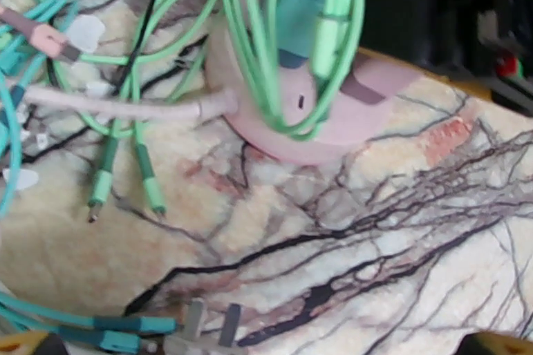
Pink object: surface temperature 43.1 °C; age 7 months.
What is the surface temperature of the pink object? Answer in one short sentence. Its surface temperature is 43.1 °C.
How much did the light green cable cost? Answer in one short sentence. I can't tell the cable's price from a photo.
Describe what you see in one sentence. Light green and teal cables with plugs lie around a rounded pink object on a cream, dark-veined marble-look surface, with something black in the upper right corner.
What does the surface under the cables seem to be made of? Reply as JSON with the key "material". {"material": "marble or marble-patterned stone"}
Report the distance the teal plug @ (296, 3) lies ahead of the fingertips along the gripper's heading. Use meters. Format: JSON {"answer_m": 0.119}
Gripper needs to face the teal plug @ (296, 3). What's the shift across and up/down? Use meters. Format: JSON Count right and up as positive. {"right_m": 0.023, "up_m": 0.049}
